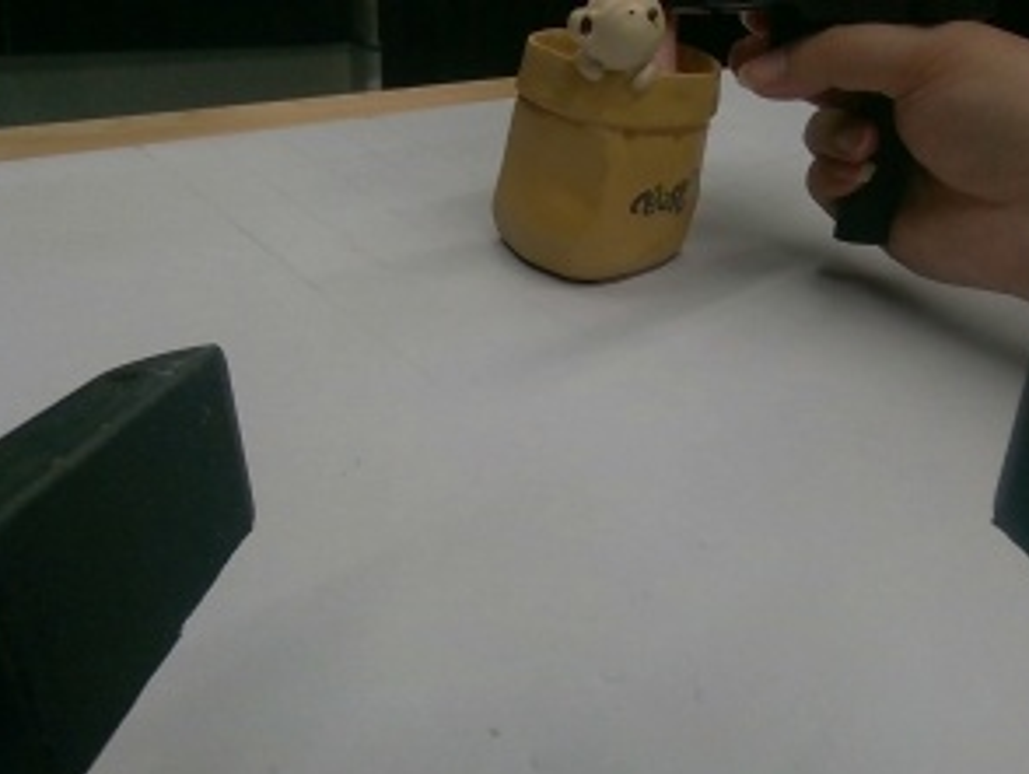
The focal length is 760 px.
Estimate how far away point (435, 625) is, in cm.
16.1
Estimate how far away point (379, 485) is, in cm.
19.1
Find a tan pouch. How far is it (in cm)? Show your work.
Location: (603, 159)
Opposite edges: (580, 277), (621, 74)
Apparent span = sqrt((621 - 580)^2 + (277 - 74)^2) = 207 px
Real span ≈ 7.1 cm
Depth = focal length * real span / apparent span = 760 * 7.1 / 207 = 26.1 cm
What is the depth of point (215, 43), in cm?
150.6
